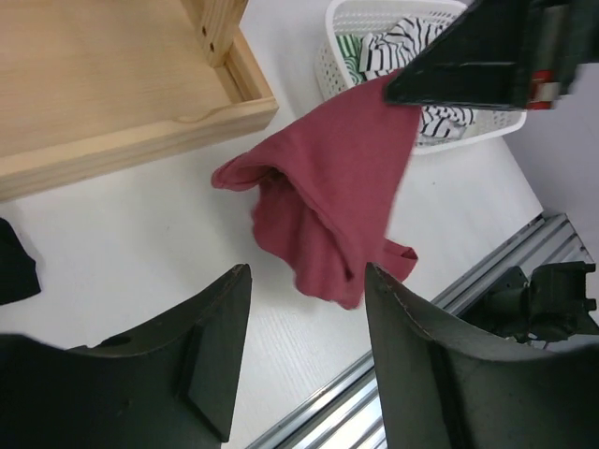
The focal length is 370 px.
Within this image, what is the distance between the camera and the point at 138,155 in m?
0.367

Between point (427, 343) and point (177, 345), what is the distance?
0.049 metres

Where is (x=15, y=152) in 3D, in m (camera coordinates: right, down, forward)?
(-0.270, -0.069, 0.338)

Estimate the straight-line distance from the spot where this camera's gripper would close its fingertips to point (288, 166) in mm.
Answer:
115

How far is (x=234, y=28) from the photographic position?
40.4 centimetres

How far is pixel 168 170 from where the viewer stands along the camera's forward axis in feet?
1.312

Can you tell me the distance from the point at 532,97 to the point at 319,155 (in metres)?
0.126

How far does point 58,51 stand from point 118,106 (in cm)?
8.0

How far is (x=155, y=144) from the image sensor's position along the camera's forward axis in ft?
1.198

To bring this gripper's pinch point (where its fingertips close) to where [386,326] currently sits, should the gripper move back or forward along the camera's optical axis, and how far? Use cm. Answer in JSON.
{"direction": "back", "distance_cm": 4.1}

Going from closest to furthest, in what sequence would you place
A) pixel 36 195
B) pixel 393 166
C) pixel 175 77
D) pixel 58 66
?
pixel 393 166 → pixel 36 195 → pixel 58 66 → pixel 175 77

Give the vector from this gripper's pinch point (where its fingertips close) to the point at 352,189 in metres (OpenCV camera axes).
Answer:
(0.034, -0.045, 0.114)

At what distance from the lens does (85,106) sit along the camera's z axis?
37.7 cm

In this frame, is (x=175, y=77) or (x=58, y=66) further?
(x=175, y=77)

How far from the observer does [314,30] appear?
558mm

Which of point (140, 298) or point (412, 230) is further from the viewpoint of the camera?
point (412, 230)

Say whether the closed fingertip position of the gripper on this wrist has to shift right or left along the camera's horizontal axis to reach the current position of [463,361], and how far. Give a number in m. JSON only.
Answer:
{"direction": "right", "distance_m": 0.023}

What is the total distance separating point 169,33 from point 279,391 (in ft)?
1.434

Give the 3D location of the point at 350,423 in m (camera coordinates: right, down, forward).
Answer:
(0.052, 0.223, 0.408)

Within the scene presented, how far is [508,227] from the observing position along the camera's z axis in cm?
62.7

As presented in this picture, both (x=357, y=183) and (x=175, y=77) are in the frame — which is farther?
(x=175, y=77)

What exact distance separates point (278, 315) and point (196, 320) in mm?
330

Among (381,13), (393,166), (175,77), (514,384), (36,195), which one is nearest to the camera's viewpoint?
(514,384)

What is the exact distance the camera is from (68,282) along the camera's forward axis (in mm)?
331

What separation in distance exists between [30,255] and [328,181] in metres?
0.278

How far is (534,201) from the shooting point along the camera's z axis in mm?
683

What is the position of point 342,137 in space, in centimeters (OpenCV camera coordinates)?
(2.5, -5.9, 24.6)
